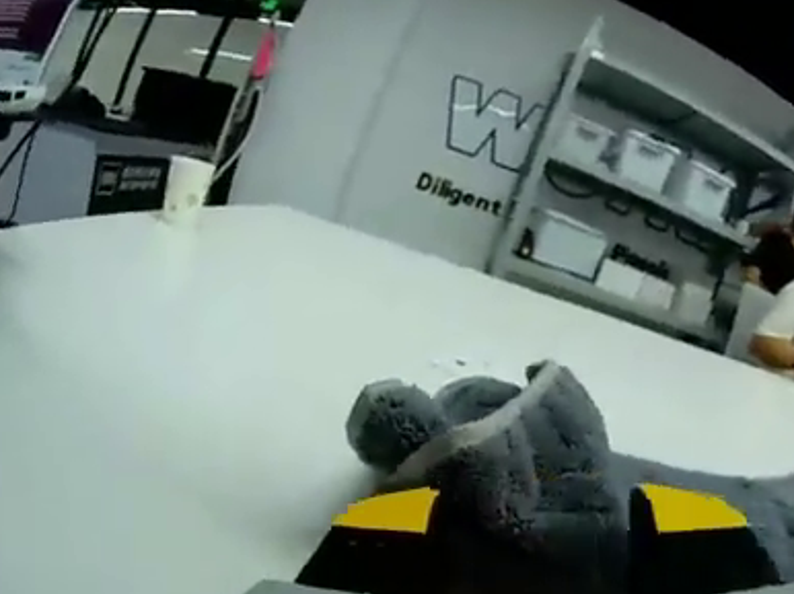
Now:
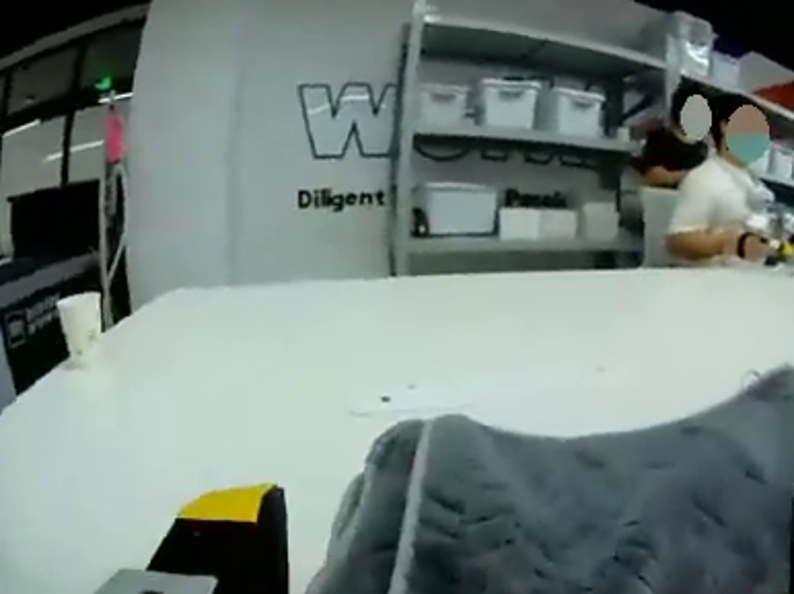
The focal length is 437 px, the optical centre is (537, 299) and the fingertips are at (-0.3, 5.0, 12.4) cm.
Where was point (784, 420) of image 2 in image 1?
out of view
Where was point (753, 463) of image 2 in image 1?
out of view
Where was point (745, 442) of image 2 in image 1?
out of view
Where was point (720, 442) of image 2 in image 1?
[774, 501]
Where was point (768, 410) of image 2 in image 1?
out of view
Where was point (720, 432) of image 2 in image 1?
[775, 493]
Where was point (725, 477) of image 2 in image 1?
[773, 528]
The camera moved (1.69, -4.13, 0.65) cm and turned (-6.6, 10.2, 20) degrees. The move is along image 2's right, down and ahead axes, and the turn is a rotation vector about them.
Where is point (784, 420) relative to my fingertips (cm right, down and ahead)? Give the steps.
Same point in image 1: out of view, so can't triangulate
Estimated depth ≈ 26.4 cm
Right of the camera ≈ 17.5 cm
Down from the camera ≈ 8.5 cm
Offset = (right, down, depth) − fingertips = (17.5, 8.5, 26.4) − (-0.3, 5.0, 12.4) = (17.8, 3.5, 14.0) cm
Would the fingertips close on that exact spot? no
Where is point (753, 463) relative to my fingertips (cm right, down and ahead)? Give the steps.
Same point in image 1: out of view, so can't triangulate
Estimated depth ≈ 22.3 cm
Right of the camera ≈ 12.8 cm
Down from the camera ≈ 9.8 cm
Offset = (right, down, depth) − fingertips = (12.8, 9.8, 22.3) − (-0.3, 5.0, 12.4) = (13.1, 4.8, 9.9) cm
Would the fingertips close on that exact spot? no
